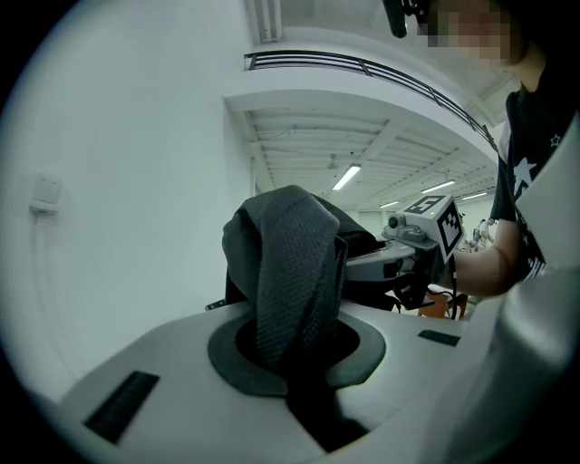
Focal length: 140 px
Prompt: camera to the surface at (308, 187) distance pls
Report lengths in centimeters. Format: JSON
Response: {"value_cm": 389.0}

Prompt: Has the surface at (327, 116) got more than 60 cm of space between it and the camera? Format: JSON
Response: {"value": true}

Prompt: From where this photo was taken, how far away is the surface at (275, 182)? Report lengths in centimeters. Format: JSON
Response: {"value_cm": 356.8}

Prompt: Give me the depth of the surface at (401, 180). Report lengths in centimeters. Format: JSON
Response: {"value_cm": 318.4}

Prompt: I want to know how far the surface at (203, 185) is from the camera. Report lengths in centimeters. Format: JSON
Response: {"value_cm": 77.5}

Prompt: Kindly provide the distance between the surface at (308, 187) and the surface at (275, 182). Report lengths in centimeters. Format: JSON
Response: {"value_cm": 97.7}

